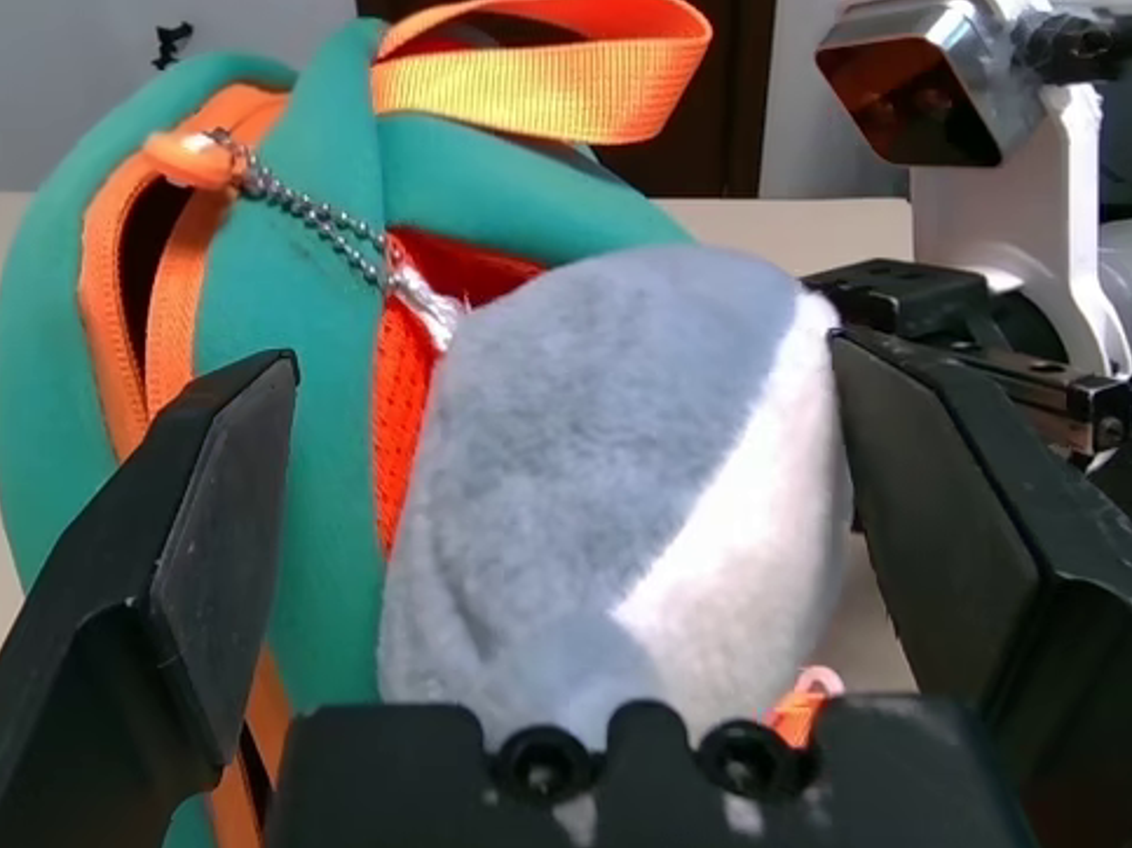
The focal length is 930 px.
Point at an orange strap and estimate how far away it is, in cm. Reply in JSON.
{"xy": [605, 87], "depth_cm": 19.0}
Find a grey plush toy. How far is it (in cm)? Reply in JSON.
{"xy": [626, 514], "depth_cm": 10.5}
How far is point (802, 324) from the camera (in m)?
0.124
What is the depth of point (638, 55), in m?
0.189
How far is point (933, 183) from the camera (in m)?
0.243
